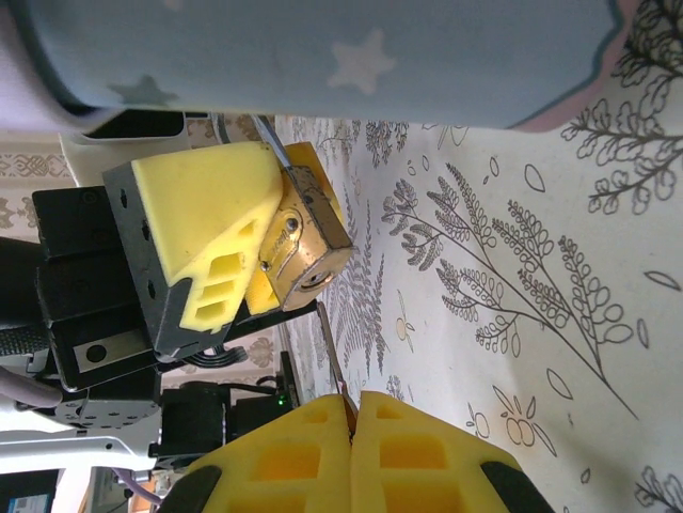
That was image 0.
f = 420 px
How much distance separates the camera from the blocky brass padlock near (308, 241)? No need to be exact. 4 inches
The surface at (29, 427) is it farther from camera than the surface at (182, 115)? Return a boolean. True
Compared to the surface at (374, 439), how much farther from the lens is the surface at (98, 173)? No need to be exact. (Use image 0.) 4 inches
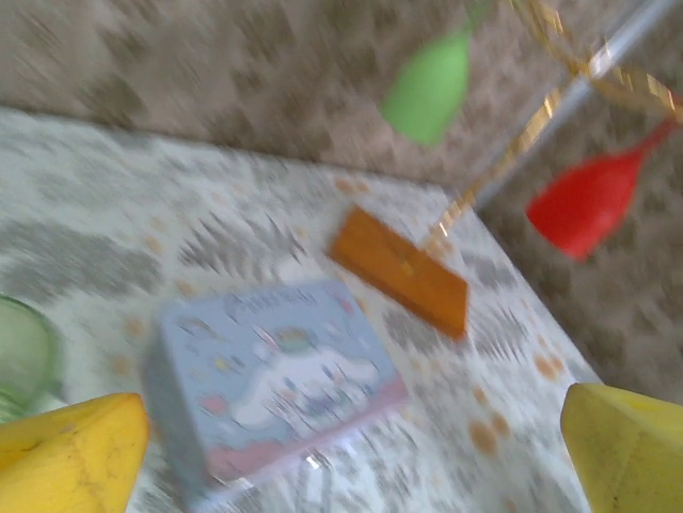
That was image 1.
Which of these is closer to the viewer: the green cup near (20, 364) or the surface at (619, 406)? The surface at (619, 406)
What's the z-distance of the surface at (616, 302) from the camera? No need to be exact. 28 inches
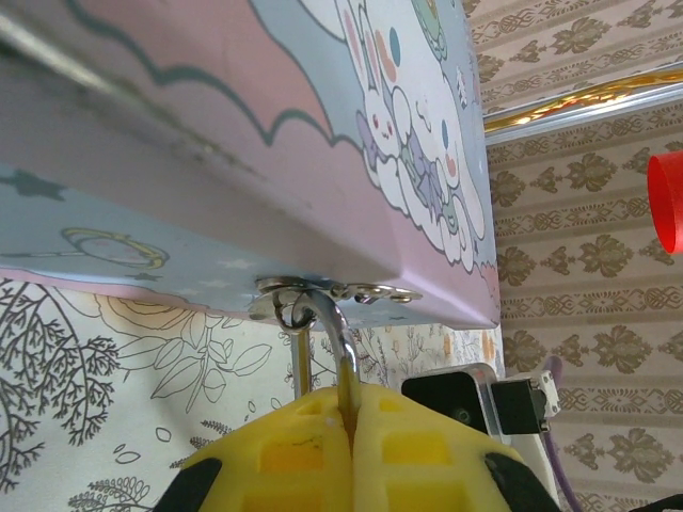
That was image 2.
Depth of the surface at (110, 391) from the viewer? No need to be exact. 4 inches
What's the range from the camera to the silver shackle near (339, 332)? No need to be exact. 3 inches
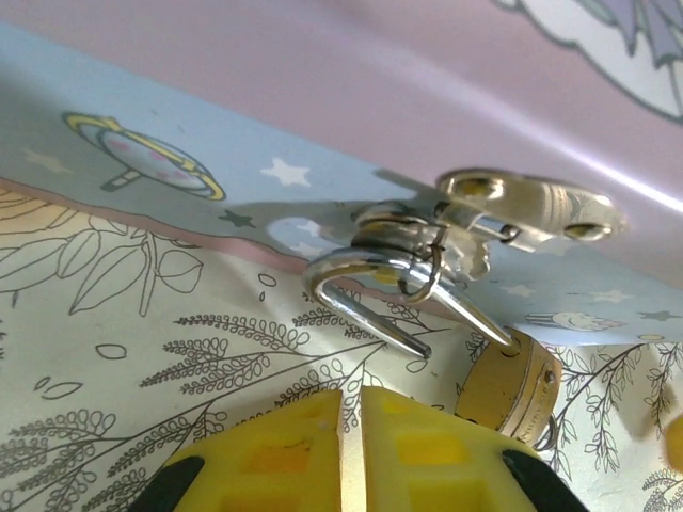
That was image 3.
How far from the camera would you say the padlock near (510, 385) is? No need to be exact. 4 inches
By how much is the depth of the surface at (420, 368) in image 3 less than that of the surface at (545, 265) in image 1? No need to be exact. 28 inches
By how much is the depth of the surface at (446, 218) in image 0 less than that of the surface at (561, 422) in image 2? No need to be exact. 20 inches
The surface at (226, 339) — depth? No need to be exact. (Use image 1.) 11 inches
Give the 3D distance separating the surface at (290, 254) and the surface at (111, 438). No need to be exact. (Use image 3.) 2 inches
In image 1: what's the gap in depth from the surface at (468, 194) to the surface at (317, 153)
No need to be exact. 6 inches
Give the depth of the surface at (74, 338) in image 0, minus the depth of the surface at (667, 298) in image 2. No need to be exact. -18 inches
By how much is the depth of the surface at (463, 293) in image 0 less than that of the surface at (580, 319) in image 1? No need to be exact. 26 inches
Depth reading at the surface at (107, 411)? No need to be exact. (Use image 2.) 4 inches
